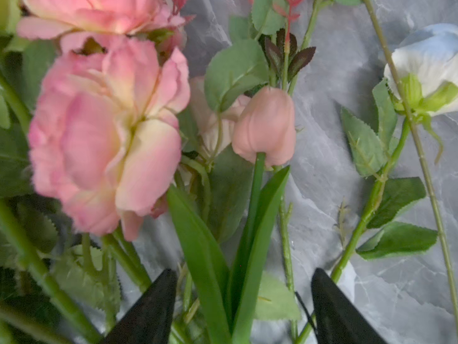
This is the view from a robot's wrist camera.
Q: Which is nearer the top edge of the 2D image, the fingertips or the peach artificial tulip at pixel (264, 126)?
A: the peach artificial tulip at pixel (264, 126)
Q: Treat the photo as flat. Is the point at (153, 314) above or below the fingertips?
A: below
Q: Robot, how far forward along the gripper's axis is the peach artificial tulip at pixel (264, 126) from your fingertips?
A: ~0.032 m
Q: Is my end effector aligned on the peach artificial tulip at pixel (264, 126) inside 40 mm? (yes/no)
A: no
